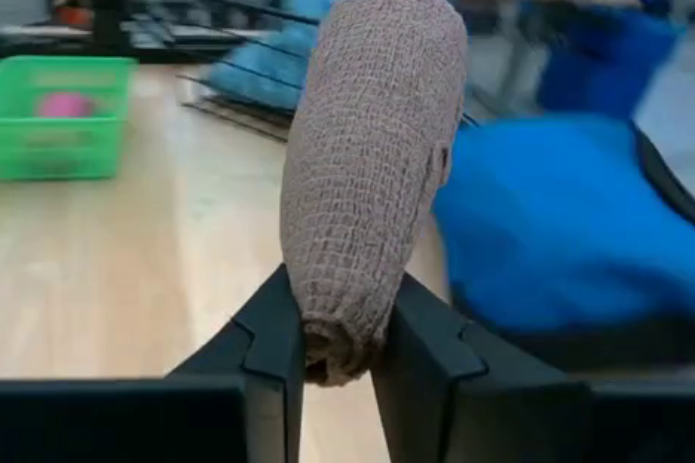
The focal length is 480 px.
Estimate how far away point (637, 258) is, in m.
0.228
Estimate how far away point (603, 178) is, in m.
0.304
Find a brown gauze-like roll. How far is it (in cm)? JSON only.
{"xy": [379, 152], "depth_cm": 9.4}
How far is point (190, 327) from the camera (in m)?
0.261
